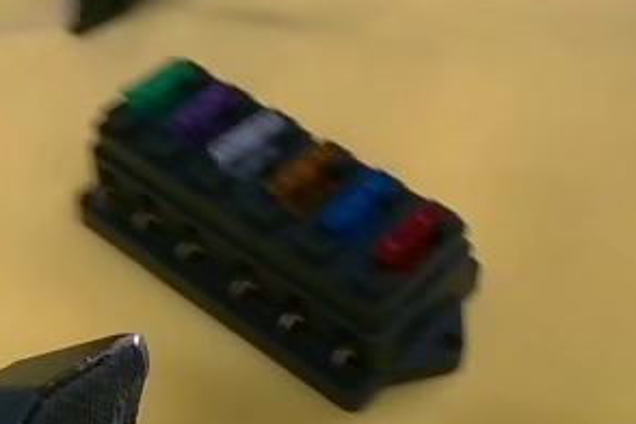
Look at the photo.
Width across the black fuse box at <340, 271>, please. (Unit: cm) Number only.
4.9

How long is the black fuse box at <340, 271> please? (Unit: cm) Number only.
10.3

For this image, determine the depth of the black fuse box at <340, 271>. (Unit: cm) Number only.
18.6

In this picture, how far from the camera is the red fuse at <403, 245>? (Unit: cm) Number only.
18.8

